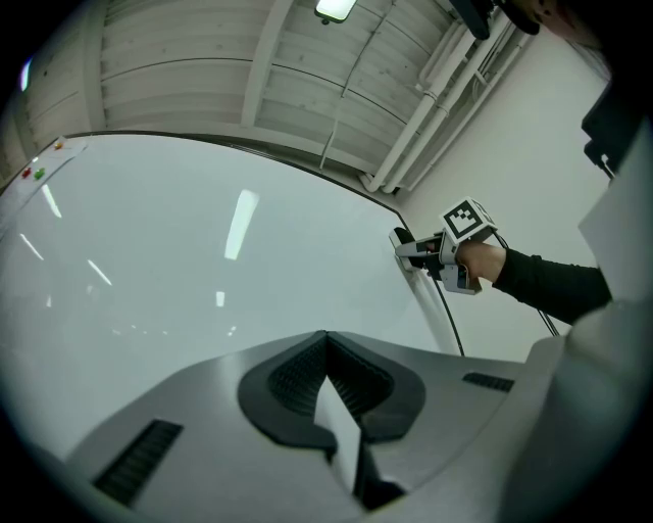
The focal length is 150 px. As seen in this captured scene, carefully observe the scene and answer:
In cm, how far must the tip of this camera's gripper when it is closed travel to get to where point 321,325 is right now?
6.2

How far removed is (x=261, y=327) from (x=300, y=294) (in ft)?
0.19

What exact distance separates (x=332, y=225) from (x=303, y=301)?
0.16m

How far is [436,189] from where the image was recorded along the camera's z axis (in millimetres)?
1293

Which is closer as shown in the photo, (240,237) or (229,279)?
(229,279)

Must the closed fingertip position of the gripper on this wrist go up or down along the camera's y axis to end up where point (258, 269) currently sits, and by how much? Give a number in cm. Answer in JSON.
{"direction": "up", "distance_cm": 4.3}

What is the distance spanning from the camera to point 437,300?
341mm

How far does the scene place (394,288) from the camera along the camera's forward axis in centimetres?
27.2

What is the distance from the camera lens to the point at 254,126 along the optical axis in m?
0.91

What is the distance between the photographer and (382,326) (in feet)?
0.68

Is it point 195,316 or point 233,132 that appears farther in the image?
point 233,132

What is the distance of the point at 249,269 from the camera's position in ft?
0.52

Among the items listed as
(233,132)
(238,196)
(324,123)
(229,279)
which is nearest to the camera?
(229,279)

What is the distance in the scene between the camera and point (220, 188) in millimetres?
197

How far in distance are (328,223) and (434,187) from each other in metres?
1.65

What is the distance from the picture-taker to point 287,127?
43.15 inches

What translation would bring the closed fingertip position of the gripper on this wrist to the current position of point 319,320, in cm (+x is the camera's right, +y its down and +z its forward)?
(-1.6, 1.6, 5.8)

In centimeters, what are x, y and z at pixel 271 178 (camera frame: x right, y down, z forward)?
(-10.7, -15.9, 27.2)

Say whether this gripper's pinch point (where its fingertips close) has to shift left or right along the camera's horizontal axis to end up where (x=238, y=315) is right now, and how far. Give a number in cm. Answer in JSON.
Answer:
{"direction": "left", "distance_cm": 9.2}

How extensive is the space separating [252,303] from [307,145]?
140.4 cm

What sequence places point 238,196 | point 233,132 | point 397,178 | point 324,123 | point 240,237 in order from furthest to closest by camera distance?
1. point 397,178
2. point 324,123
3. point 233,132
4. point 238,196
5. point 240,237

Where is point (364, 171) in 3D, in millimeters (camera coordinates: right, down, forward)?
(379, -888, 1399)

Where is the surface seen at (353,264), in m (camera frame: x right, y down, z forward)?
(0.044, 0.007, 0.251)

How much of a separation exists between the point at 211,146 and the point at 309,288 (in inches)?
14.15

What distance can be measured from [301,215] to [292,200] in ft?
0.12

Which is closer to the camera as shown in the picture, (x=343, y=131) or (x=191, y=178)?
(x=191, y=178)

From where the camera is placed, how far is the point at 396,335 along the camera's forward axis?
211 mm
